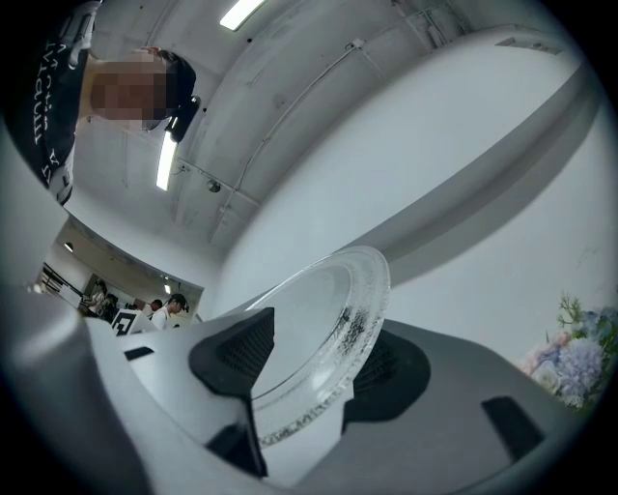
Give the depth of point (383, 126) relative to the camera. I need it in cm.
66.4 centimetres
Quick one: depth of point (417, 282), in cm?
42.3 centimetres
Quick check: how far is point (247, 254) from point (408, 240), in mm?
1512 millimetres
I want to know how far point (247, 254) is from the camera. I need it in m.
1.560 metres
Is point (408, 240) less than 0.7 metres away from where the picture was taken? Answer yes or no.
yes
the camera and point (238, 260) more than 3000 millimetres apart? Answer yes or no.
no
